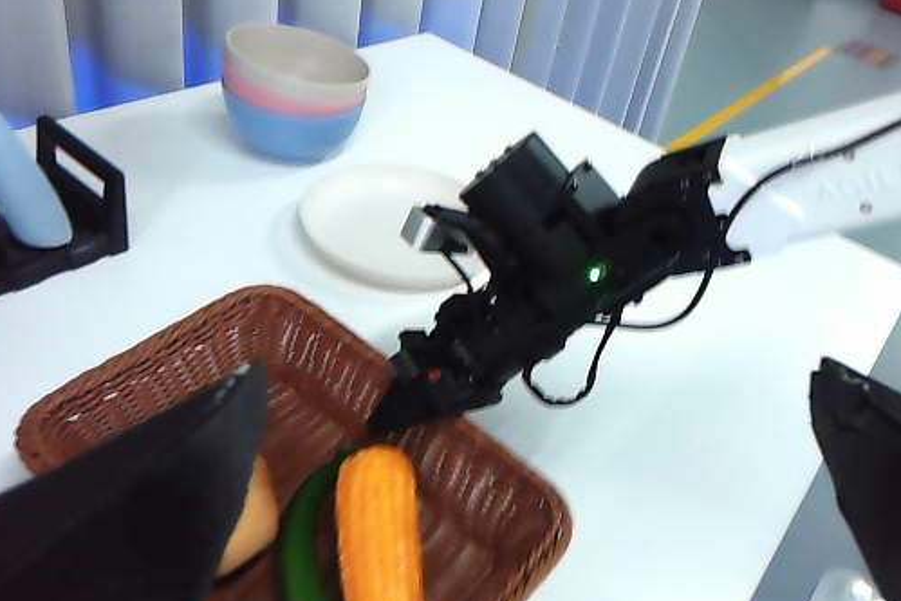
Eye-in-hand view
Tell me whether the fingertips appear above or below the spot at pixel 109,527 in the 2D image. above
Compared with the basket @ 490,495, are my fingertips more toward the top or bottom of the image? top
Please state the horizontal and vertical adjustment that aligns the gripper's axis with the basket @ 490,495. left by 1.3 inches; down by 11.0 inches
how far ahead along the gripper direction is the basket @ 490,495 12.7 inches
